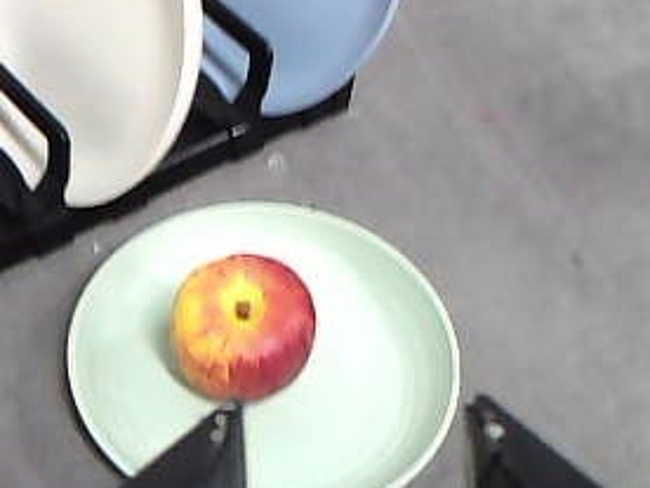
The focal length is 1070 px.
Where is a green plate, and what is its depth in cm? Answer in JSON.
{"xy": [363, 418], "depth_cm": 55.1}
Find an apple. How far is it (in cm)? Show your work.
Location: (241, 310)
Edges: (242, 255), (242, 399)
Apparent size = 399 − 255 = 144 px
Real size ≈ 7.0 cm
Distance = focal length × real size / apparent size = 1070 × 7.0 / 144 = 52.0 cm
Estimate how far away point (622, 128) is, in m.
0.748
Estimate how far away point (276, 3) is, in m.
0.668
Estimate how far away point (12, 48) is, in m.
0.627
